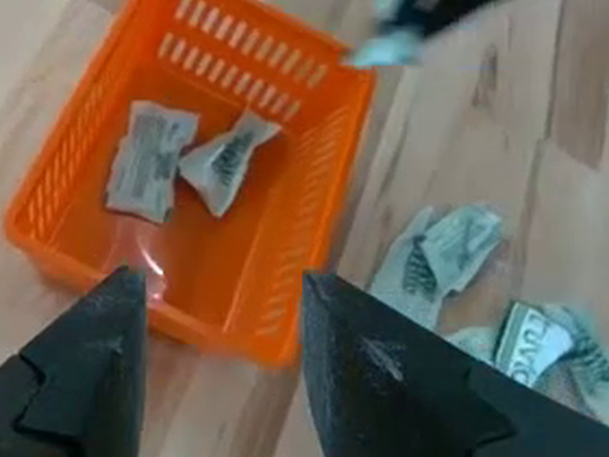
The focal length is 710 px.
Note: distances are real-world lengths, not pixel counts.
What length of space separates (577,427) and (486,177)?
0.344 metres

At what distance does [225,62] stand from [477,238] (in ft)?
0.507

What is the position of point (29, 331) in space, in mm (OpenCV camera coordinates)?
(-109, 41, 268)

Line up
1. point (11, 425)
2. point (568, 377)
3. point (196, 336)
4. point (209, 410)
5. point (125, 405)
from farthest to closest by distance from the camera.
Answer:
point (568, 377)
point (209, 410)
point (196, 336)
point (125, 405)
point (11, 425)

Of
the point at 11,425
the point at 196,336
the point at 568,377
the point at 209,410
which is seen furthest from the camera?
the point at 568,377

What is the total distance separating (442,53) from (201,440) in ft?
0.866

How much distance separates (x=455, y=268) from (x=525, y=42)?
17.9 centimetres

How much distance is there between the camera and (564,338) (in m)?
0.355

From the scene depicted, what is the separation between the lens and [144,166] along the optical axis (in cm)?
30.4

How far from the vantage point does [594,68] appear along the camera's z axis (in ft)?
1.571

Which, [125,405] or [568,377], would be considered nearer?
[125,405]

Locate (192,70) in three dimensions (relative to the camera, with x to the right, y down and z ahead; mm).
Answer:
(-55, -77, 337)

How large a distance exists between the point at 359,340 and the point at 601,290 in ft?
1.150

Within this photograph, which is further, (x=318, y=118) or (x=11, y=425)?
(x=318, y=118)

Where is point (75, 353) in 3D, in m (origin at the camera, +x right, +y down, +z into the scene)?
(-0.025, 0.014, 0.075)

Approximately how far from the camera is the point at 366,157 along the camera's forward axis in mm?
373

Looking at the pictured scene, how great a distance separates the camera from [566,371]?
372 mm

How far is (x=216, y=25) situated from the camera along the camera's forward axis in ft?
1.044

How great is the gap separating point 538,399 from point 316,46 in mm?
263

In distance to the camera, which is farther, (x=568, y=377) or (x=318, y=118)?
(x=568, y=377)

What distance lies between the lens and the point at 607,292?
15.98 inches

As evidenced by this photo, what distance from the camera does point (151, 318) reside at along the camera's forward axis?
25.7 centimetres

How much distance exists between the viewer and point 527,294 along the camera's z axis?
0.382 m
